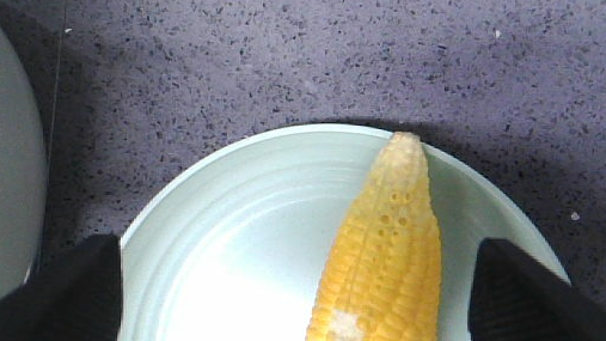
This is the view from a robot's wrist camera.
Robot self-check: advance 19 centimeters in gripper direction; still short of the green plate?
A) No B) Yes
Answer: A)
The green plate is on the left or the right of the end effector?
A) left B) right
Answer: A)
